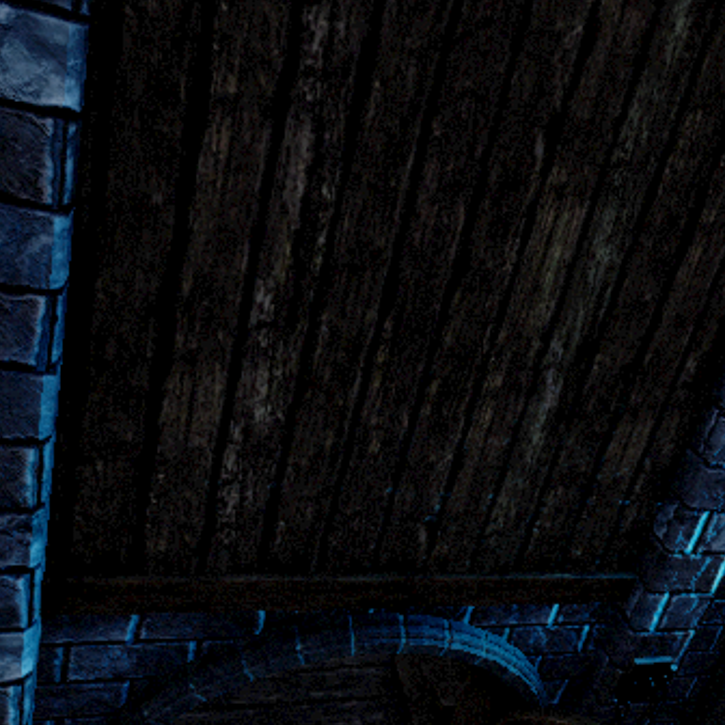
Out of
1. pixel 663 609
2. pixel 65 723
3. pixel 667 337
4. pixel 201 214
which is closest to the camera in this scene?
pixel 201 214

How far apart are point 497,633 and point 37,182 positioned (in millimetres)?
2685

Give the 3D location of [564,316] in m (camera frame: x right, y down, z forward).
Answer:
(0.80, -0.18, 2.60)

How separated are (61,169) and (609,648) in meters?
3.20

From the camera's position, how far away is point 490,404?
271 centimetres

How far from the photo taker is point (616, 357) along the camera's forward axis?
2.73 meters

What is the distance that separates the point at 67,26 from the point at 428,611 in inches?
101

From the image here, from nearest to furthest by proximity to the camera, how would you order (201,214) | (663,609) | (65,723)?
(201,214) → (65,723) → (663,609)

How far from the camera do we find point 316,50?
208 cm

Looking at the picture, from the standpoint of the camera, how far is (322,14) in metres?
2.04

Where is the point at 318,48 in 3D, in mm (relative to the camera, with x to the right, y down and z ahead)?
(-110, -923, 2077)

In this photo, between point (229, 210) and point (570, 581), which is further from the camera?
point (570, 581)

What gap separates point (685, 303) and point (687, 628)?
1.79 metres

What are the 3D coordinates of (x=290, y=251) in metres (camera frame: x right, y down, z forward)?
(-0.21, -0.36, 2.32)

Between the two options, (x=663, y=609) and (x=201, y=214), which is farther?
(x=663, y=609)

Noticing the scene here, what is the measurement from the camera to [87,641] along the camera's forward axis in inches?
112

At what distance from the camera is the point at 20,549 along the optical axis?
2.43m

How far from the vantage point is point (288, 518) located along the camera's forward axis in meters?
2.75

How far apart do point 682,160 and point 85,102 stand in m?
1.98

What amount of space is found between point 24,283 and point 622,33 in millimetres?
1993

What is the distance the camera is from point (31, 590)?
2.52m

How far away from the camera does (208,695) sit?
291 centimetres
